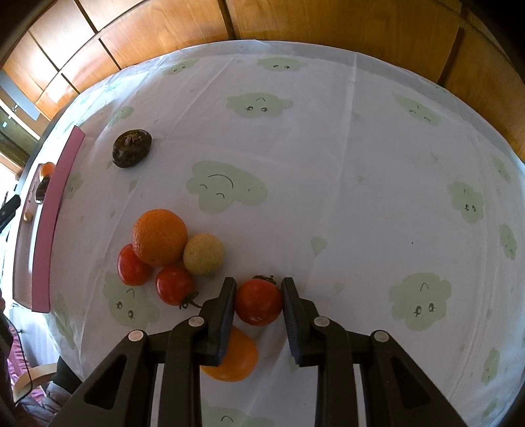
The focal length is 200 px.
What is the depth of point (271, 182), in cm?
14.7
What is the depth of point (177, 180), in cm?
15.9
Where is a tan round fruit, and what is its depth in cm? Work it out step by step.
Position in the image: (204, 254)
Edge pixels: (204, 233), (204, 275)
Apparent span = 275 − 233 = 42 px
Physical span ≈ 2.6 cm
Depth = focal length × physical span ÷ apparent span = 200 × 2.6 ÷ 42 = 12.4 cm
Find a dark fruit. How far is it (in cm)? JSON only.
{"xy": [132, 148], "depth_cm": 15.6}
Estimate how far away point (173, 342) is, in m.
0.061
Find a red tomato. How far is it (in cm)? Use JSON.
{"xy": [258, 301], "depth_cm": 10.0}
